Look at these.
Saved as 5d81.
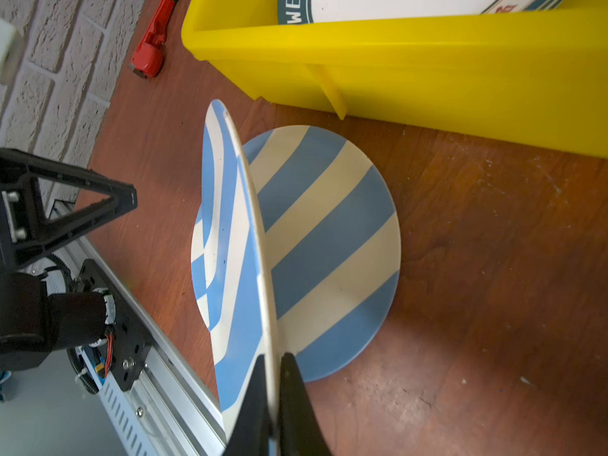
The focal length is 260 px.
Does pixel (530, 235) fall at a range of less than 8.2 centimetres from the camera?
no
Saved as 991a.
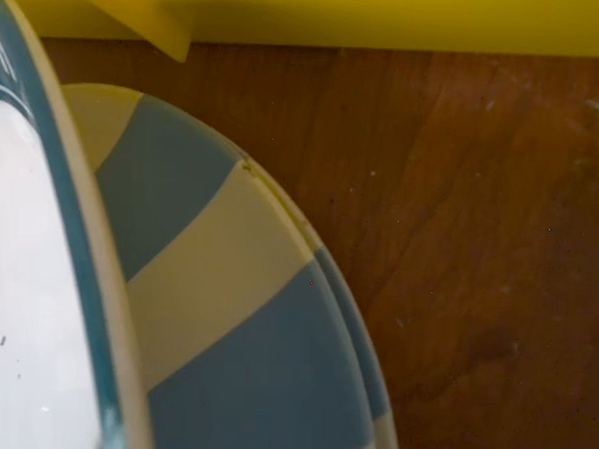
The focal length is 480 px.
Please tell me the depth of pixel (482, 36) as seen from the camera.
12.5 centimetres
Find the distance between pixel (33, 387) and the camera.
12.6 centimetres
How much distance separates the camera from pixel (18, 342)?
13.1 centimetres
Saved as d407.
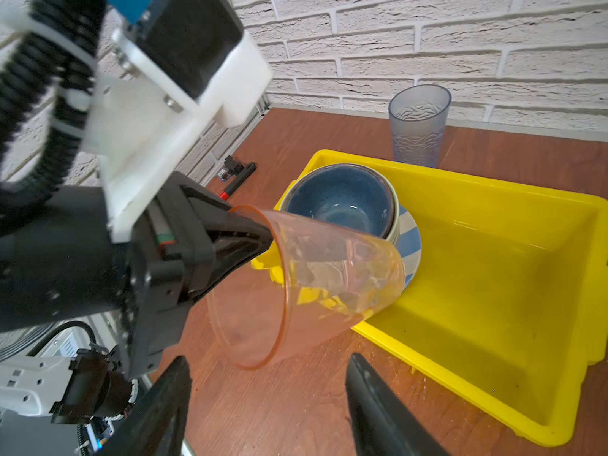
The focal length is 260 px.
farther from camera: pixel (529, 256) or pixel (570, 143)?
pixel (570, 143)
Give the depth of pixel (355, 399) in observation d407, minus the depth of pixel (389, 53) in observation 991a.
-5.2 centimetres
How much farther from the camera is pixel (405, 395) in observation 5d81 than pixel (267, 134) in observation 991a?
2.9 centimetres
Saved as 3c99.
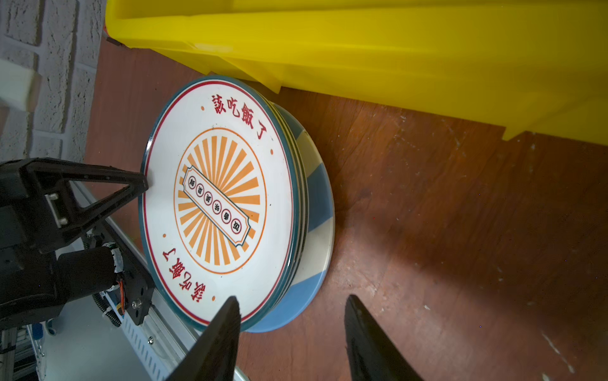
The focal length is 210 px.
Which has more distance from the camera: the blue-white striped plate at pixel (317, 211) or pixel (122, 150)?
pixel (122, 150)
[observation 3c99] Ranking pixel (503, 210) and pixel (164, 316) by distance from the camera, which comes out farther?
pixel (164, 316)
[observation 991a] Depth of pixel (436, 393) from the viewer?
13.8 centimetres
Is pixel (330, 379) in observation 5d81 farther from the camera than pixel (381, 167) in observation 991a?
yes
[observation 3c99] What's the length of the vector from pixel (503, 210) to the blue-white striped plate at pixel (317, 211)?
10.9 centimetres
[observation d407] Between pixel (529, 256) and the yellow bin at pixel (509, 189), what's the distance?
10.6 centimetres
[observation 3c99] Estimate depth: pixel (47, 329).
50.2 centimetres
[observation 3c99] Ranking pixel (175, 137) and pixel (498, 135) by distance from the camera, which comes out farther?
pixel (175, 137)
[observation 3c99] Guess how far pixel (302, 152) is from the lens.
16.4 centimetres
